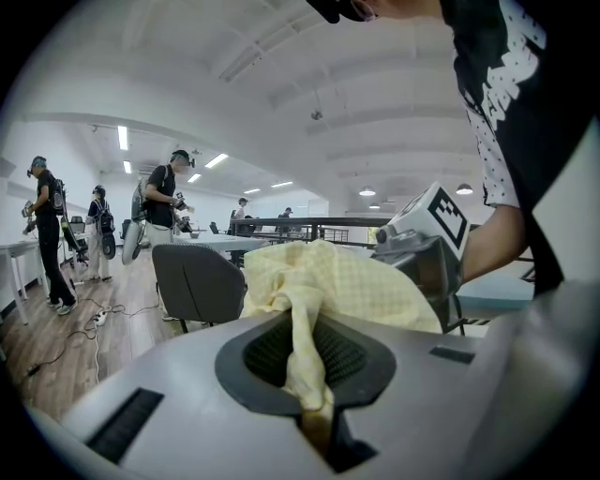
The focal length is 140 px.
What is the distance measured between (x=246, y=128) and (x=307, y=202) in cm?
421.5

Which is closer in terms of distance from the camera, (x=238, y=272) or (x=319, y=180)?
(x=238, y=272)

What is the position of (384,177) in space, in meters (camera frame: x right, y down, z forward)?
(3.892, -2.986, 5.757)

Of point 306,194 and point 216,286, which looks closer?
point 216,286

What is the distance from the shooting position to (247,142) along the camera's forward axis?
241.9cm

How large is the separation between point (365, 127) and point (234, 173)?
530.8cm

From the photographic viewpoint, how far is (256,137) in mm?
2544

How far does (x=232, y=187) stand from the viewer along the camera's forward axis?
580.3cm

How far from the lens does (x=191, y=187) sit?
4898mm

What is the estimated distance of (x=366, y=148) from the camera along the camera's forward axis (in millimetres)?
4227

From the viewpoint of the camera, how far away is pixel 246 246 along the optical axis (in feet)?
4.853

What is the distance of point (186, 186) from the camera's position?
15.436 ft

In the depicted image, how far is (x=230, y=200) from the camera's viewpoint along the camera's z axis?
20.279ft

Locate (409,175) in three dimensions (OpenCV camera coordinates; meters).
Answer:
(4.767, -2.912, 5.066)

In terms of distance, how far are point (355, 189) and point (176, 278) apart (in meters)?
8.273

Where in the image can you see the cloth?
(310,319)

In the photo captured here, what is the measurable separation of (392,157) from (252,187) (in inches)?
237.09

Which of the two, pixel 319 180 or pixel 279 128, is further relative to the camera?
pixel 319 180
